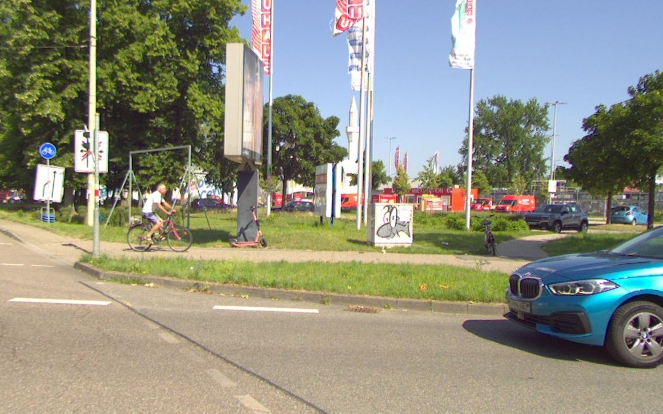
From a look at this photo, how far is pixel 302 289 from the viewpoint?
8.99 meters

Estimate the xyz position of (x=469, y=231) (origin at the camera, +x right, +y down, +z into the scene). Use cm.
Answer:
(551, 97, 2378)

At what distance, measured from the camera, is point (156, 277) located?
9.68 meters

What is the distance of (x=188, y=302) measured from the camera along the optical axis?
807 centimetres

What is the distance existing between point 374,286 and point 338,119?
107ft

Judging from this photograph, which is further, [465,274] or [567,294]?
[465,274]

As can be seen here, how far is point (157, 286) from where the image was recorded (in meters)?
9.53

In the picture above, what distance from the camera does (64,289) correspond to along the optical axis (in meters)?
8.68

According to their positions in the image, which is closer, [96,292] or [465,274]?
[96,292]

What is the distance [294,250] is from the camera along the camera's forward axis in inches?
608

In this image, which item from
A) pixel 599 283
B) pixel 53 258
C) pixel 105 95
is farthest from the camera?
pixel 105 95

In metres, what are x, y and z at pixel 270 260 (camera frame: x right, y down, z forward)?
(-1.32, 1.09, 11.90)

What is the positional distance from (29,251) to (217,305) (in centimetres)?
901

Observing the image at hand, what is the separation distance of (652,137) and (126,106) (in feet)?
110

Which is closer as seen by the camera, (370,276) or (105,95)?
(370,276)

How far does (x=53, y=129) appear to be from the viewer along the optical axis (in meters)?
39.8

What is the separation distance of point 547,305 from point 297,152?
1273 inches

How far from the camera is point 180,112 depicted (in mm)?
41697

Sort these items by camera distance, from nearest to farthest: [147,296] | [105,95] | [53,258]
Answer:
[147,296]
[53,258]
[105,95]

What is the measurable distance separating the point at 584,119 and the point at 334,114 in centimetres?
1780

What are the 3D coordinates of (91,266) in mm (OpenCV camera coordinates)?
(-4750, 1139, 10741)

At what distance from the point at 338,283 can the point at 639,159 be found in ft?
69.7

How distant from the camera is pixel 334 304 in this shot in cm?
854
